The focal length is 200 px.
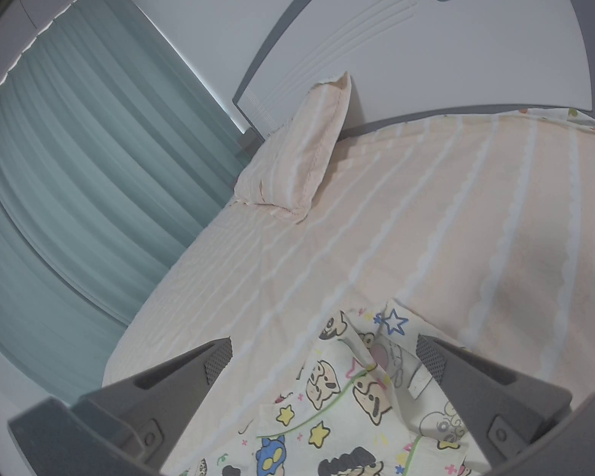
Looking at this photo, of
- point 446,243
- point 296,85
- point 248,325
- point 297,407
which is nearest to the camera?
point 297,407

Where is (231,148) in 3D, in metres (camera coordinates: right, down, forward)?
(-0.535, -0.704, 1.468)

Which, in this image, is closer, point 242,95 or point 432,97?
point 432,97

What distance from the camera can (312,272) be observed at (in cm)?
30.2

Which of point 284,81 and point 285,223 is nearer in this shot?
point 285,223

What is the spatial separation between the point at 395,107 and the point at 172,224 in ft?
4.884

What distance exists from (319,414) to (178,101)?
1.762 metres

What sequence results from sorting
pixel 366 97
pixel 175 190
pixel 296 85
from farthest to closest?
pixel 175 190, pixel 296 85, pixel 366 97

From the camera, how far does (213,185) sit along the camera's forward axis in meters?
1.446

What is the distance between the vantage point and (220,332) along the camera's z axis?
0.346 m

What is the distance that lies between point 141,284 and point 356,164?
1.667m

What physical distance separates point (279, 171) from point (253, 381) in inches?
17.87

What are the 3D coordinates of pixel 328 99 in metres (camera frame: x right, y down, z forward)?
(0.076, -0.378, 0.471)

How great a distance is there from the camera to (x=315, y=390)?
0.152 metres

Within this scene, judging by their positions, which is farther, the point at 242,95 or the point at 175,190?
the point at 175,190

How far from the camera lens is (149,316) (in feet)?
2.613

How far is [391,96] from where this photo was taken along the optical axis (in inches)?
15.93

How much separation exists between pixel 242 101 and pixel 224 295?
1057 millimetres

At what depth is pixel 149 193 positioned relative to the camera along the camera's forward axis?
1202 mm

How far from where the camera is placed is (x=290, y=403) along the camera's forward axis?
6.40 inches

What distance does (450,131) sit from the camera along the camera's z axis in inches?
11.98

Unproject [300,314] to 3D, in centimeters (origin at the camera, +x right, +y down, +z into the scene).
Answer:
(0.3, 10.4, 26.0)

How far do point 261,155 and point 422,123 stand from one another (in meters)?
0.657
